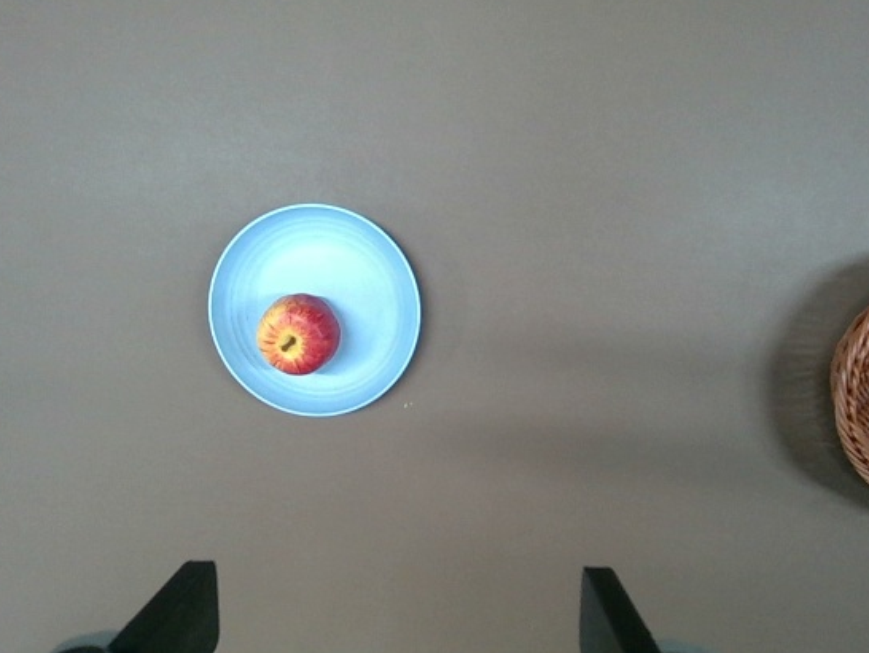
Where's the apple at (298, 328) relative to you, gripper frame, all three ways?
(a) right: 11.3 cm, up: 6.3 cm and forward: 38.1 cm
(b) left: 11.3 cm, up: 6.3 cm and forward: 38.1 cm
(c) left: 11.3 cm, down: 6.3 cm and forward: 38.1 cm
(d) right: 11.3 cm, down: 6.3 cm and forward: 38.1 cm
b

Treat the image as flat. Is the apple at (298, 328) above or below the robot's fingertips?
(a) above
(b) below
a

